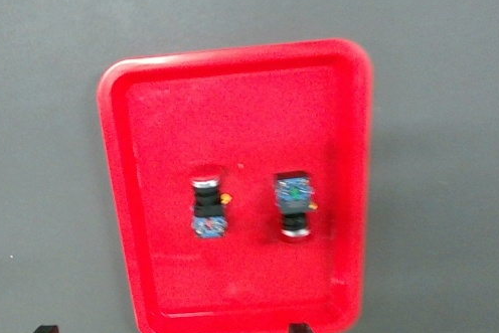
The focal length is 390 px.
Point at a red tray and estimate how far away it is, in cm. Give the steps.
Location: (261, 112)
Edges: (117, 205), (366, 183)
Size in pixels = √((366 − 117)² + (205 − 183)²) = 250 px
Physical size ≈ 27.0 cm
Depth = focal length × physical size ÷ size in pixels = 390 × 27.0 ÷ 250 = 42.1 cm
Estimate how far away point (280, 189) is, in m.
0.404
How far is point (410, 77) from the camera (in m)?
0.397
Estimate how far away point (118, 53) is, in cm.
39.3
